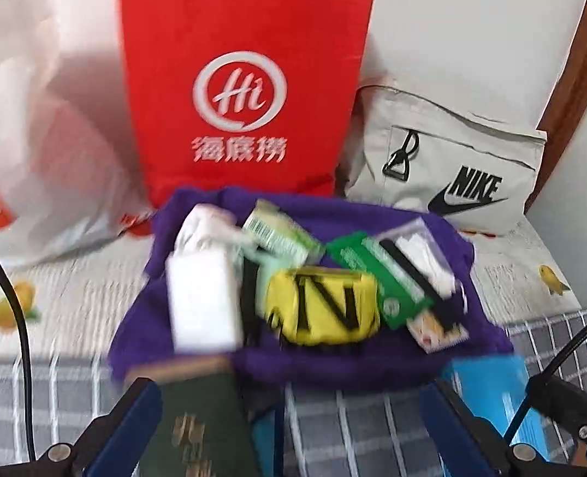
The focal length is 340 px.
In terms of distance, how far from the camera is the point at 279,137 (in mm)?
337

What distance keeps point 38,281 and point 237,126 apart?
0.909ft

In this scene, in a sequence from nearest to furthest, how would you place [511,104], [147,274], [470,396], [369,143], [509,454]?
[509,454]
[470,396]
[147,274]
[369,143]
[511,104]

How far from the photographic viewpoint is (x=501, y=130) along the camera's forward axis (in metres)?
0.385

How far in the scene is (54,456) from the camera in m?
0.054

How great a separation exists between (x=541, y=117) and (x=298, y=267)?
0.629 meters

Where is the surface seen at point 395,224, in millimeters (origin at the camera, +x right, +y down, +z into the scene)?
(124, -19, 397)

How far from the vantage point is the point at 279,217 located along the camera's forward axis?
33.4cm

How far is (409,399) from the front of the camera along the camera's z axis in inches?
10.44

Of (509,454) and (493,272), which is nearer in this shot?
(509,454)

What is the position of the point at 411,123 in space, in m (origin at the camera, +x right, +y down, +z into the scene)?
(0.139, -0.141, 0.367)

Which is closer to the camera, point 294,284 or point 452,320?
point 294,284

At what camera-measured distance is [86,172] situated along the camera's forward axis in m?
0.287

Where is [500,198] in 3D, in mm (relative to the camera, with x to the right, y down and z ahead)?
(295, -68, 413)

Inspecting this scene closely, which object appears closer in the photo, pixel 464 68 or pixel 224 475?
pixel 224 475

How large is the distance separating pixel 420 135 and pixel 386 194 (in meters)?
0.086

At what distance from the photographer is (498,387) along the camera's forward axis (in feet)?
0.720

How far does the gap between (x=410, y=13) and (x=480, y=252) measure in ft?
1.167

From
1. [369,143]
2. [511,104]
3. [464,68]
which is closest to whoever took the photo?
[369,143]

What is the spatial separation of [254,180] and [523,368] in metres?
0.338

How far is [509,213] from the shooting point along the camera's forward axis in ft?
1.431

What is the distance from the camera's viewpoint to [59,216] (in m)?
0.275

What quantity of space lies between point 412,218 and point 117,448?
39.2 centimetres
